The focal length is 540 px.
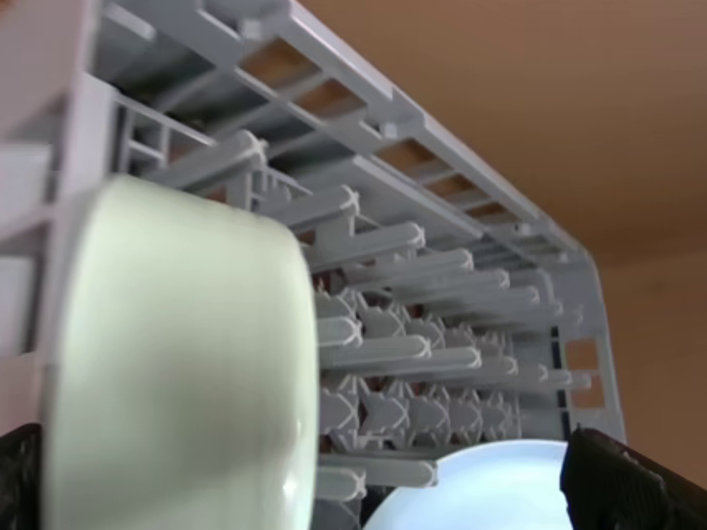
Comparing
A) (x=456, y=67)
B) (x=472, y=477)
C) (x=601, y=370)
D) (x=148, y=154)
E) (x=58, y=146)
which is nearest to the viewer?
(x=58, y=146)

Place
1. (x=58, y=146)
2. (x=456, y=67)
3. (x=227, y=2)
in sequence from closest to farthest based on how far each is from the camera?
(x=58, y=146) → (x=227, y=2) → (x=456, y=67)

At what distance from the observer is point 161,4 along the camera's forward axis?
0.602 ft

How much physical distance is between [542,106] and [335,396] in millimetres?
224

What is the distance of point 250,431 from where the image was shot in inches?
4.05

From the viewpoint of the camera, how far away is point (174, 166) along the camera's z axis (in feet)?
0.675

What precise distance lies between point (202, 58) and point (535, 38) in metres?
0.179

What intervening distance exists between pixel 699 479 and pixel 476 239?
1.240ft

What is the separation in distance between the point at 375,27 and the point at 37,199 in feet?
0.666

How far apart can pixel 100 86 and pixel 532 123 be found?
12.13 inches

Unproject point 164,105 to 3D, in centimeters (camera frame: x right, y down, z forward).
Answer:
(-8.6, -7.3, 23.8)

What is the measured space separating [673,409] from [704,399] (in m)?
0.030

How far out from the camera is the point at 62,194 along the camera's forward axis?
116 millimetres

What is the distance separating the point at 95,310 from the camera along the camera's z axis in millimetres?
92

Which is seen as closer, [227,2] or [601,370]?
[227,2]

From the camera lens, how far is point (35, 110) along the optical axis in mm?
131

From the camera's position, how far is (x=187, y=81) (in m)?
0.227

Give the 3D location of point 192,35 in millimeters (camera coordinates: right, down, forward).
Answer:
(-62, -89, 202)

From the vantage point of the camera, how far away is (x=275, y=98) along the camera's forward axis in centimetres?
24.7

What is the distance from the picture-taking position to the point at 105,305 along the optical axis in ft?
0.306

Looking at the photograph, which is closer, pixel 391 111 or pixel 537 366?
pixel 391 111

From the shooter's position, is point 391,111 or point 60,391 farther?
point 391,111

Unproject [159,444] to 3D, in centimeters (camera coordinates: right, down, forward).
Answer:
(-3.5, 3.2, 9.3)
